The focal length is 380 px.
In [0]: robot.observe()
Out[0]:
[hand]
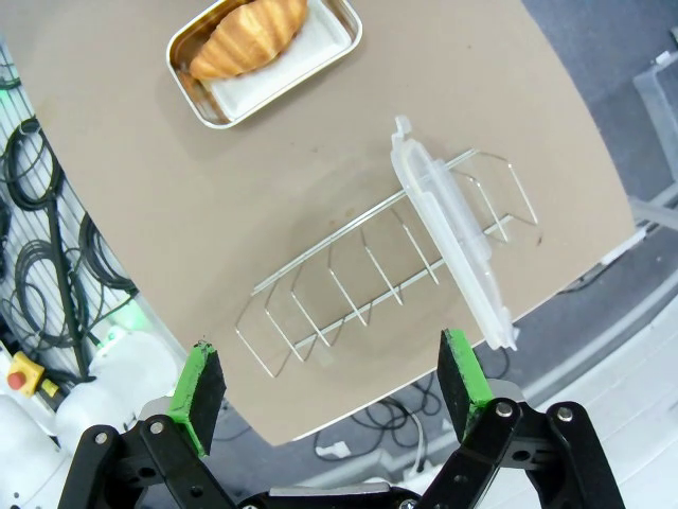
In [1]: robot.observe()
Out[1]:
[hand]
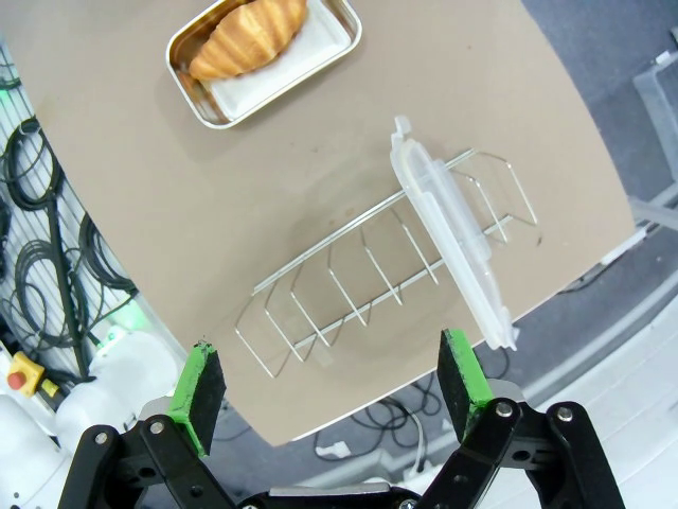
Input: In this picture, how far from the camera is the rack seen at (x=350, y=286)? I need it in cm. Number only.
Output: 44.5
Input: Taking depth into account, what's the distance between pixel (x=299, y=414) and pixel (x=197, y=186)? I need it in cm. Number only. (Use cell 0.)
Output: 32.4
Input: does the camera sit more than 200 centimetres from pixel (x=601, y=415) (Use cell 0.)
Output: no
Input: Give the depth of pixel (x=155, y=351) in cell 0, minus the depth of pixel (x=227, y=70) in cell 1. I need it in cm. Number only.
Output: 25.2
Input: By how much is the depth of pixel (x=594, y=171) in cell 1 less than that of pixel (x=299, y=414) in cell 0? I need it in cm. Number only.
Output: 11.1
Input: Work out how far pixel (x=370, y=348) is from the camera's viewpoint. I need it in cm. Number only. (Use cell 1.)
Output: 46.6
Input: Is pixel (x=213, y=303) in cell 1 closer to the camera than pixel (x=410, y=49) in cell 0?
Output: no
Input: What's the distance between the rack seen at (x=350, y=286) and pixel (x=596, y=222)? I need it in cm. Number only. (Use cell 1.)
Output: 32.0
